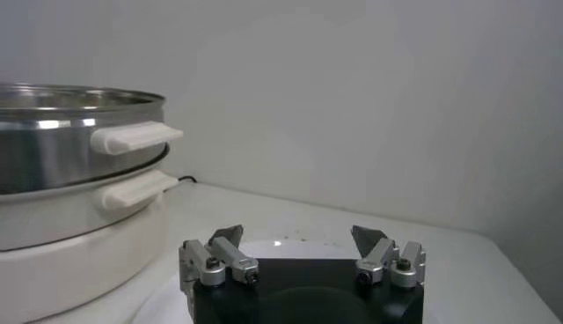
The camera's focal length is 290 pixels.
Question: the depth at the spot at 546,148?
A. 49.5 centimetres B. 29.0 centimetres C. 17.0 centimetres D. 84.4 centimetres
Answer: A.

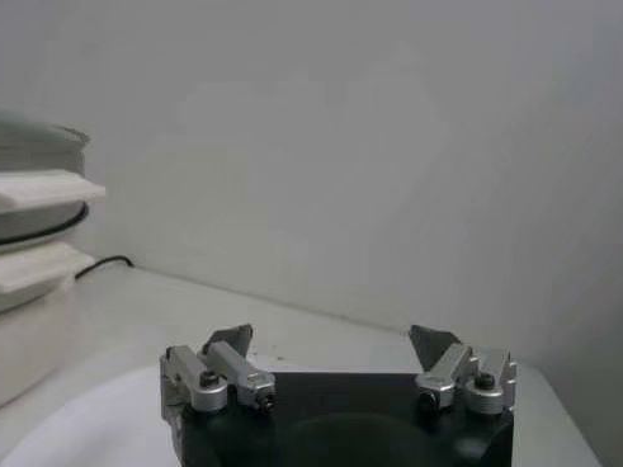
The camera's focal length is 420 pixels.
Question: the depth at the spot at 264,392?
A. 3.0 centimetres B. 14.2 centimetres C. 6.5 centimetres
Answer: B.

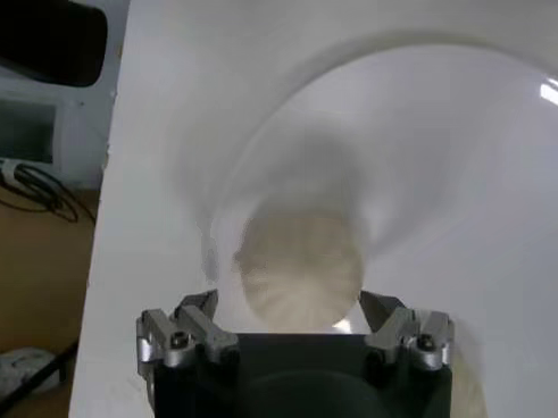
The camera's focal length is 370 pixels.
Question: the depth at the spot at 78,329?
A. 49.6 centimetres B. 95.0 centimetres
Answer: B.

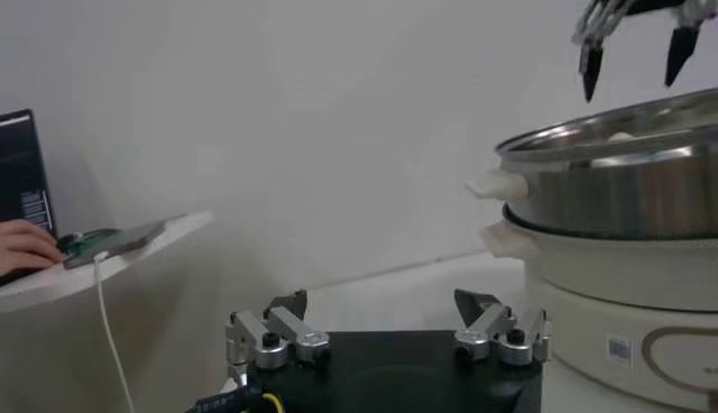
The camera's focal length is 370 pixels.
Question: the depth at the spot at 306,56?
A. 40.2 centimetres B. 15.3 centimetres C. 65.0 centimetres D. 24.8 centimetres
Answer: C.

